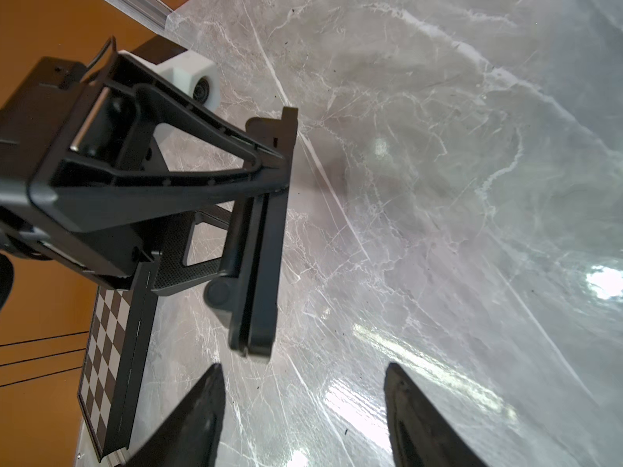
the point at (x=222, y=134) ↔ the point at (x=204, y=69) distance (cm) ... 8.6
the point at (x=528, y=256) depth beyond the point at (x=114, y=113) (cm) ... 5.2
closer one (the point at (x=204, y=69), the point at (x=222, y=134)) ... point at (x=222, y=134)
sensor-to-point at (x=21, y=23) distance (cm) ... 39.0
